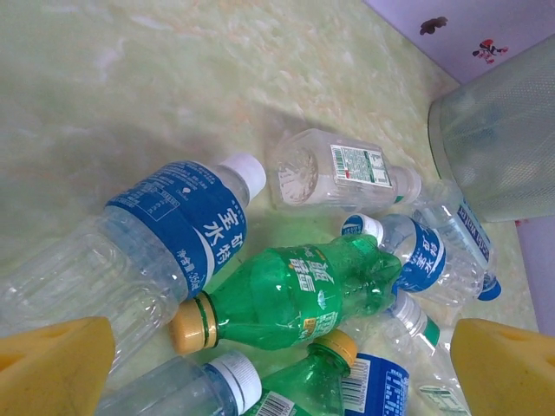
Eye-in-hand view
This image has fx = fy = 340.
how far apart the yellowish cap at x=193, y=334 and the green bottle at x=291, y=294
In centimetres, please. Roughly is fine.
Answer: ~6 centimetres
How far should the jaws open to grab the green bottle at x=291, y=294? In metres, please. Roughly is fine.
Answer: ~0.06 metres
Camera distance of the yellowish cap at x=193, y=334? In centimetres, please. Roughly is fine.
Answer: ~17 centimetres
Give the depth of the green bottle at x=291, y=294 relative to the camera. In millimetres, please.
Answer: ~194 millimetres
